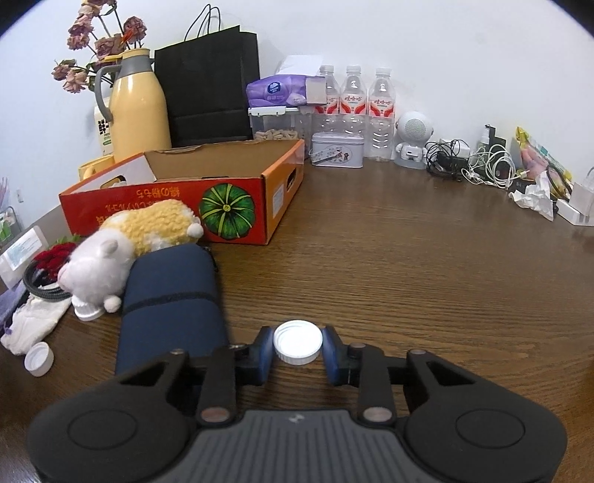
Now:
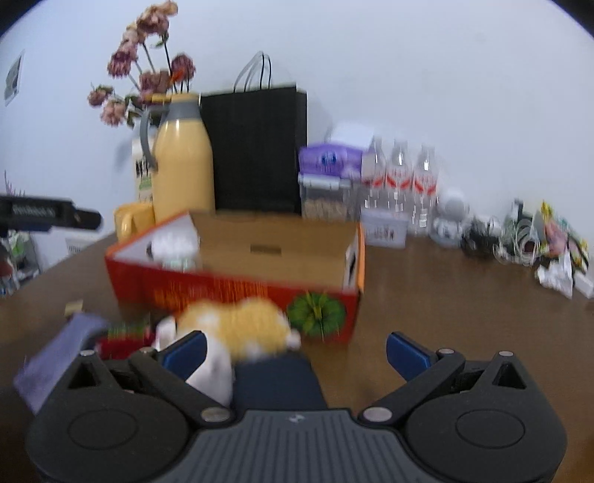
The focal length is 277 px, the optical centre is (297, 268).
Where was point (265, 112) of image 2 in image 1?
[213, 55]
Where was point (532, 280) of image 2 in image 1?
[507, 201]
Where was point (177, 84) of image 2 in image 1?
[130, 43]
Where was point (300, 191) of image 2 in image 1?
[250, 124]
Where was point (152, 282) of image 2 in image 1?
[94, 208]
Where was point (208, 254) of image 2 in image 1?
hidden
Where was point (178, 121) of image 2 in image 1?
[131, 74]
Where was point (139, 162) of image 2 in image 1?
[101, 122]
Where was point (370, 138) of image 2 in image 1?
[319, 65]
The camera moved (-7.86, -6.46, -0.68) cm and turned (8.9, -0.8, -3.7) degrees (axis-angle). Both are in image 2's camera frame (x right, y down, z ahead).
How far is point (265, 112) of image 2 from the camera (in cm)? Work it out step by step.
In image 1: (213, 55)
Lens distortion: too large to triangulate
Estimated depth ≈ 52.1 cm
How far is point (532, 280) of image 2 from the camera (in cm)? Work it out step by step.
In image 1: (507, 201)
Lens distortion: too large to triangulate
Estimated depth ≈ 42.1 cm
